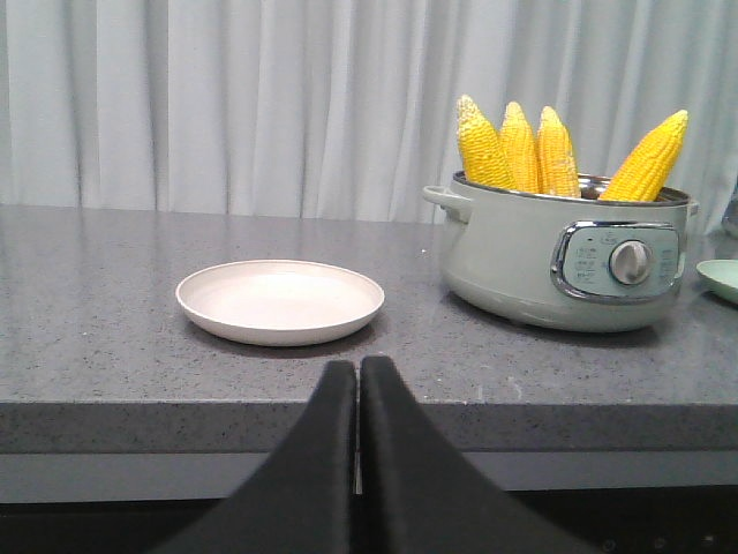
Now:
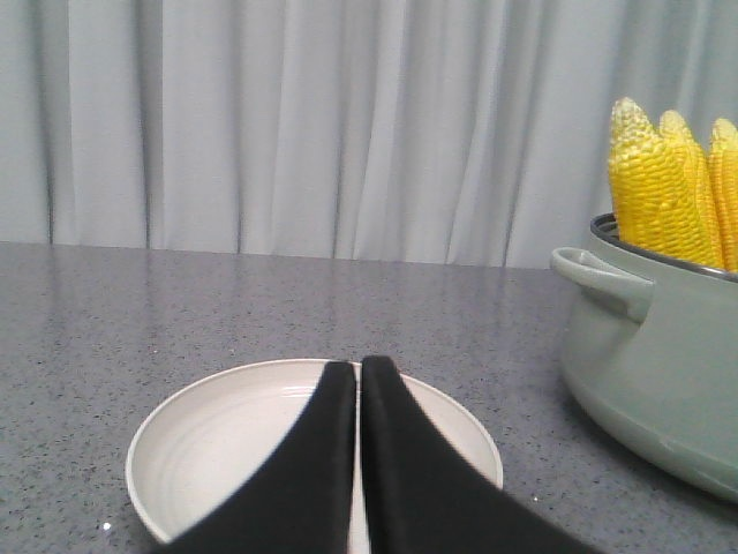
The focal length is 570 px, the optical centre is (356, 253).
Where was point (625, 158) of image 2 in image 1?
[463, 130]
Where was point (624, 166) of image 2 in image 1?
[462, 135]
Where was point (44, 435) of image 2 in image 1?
[118, 297]
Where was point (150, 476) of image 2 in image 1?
[189, 302]
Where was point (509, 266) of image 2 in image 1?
[436, 223]
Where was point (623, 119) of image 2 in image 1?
[461, 106]
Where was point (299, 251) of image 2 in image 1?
[274, 213]
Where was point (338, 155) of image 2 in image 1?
[303, 138]
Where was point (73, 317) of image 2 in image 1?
[114, 248]
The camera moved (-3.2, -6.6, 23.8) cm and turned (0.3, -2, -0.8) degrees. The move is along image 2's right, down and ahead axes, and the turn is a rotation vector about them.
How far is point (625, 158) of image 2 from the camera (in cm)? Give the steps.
Match in image 1: (463, 130)
Lens distortion: small
Corrected for the turn = (463, 130) rotated by (-0.3, 2, 0.8) degrees = (485, 134)
Disparity in x = 485 - 625 = -140 px
Pixels from centre = 485 - 356 = 129 px
Depth = (focal length * move right - pixels from centre * move ahead) / disparity = (570 * (-3.2) - 129 * 23.8) / (-140) = (-1824 - 3070.2) / (-140) = -4894.2 / (-140) = 35.0 cm
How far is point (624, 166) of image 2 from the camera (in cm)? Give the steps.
Match in image 1: (462, 135)
Lens distortion: small
Corrected for the turn = (462, 135) rotated by (-0.3, 2, 0.8) degrees = (484, 139)
Disparity in x = 484 - 624 = -140 px
Pixels from centre = 484 - 356 = 128 px
Depth = (focal length * move right - pixels from centre * move ahead) / disparity = (570 * (-3.2) - 128 * 23.8) / (-140) = (-1824 - 3046.4) / (-140) = -4870.4 / (-140) = 34.8 cm
